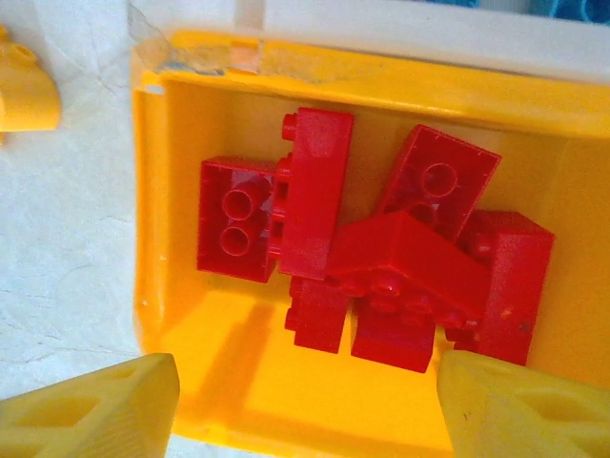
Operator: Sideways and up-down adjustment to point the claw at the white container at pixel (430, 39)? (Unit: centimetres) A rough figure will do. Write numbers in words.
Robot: Three centimetres to the right and seven centimetres up
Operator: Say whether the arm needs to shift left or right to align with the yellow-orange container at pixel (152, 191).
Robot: Left
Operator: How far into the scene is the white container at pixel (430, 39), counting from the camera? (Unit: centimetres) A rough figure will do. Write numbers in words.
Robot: Eight centimetres
